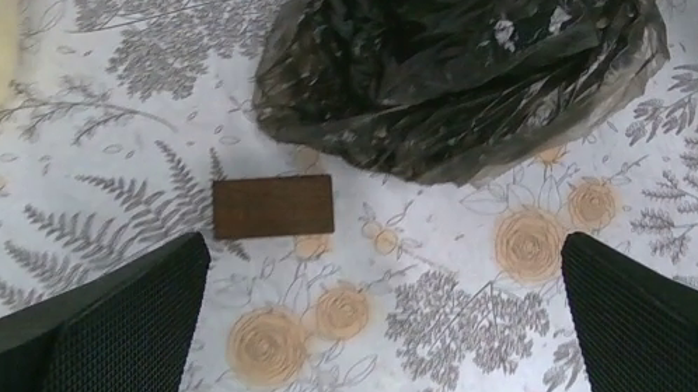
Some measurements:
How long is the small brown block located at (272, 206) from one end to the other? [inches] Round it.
2
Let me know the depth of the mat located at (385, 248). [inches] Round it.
12
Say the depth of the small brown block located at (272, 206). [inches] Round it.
12
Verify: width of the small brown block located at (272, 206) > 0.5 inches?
Yes.
